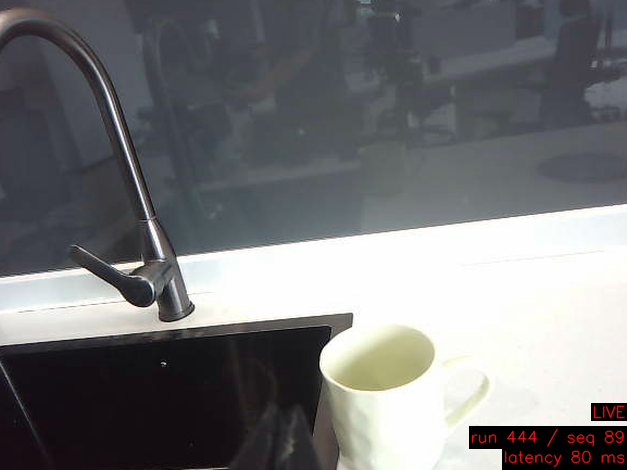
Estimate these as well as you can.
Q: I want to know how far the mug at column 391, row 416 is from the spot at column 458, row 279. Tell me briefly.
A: About 337 millimetres apart.
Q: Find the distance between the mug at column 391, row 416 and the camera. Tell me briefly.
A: I'd estimate 339 millimetres.
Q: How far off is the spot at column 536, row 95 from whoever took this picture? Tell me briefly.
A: Around 608 millimetres.
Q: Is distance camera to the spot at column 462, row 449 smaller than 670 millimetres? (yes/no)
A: Yes.
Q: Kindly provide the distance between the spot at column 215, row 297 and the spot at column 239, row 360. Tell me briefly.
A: 153 millimetres
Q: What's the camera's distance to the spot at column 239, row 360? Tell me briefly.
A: It's roughly 593 millimetres from the lens.
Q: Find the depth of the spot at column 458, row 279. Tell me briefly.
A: 641 millimetres.
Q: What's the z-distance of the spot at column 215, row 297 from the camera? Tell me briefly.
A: Estimated at 724 millimetres.
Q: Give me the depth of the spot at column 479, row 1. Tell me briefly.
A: Around 579 millimetres.
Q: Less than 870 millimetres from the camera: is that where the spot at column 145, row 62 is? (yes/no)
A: Yes.
